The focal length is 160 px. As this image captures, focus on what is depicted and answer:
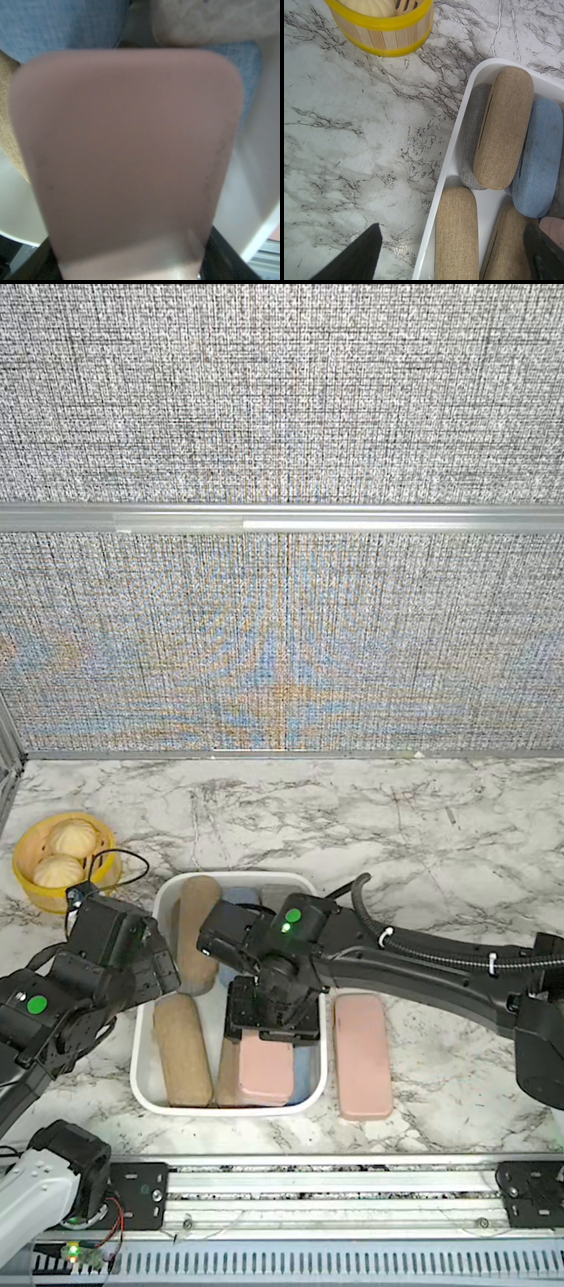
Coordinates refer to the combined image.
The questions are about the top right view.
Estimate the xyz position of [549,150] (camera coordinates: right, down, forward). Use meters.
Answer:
(0.165, 0.014, 0.183)

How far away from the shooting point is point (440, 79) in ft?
0.897

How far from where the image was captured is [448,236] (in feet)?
0.655

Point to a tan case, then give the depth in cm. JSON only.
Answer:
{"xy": [455, 233], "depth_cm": 20.0}

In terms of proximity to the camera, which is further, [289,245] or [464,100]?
[289,245]

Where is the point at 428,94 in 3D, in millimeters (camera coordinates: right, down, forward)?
(9, -72, 269)

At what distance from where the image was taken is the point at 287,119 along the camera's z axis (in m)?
0.255

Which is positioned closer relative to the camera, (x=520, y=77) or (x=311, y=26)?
(x=520, y=77)

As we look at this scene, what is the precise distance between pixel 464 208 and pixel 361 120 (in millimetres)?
196

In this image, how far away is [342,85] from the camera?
26.5 cm

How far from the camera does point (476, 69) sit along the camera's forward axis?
20.4cm

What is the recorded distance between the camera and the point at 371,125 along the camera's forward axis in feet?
0.848

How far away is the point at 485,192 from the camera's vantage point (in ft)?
0.803

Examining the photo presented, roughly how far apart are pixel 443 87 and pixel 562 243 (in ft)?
0.847

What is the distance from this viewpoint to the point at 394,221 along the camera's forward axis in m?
0.240

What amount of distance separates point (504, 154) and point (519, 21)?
289 millimetres

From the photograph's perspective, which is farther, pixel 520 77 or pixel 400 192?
pixel 400 192

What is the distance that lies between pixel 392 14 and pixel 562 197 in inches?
13.21
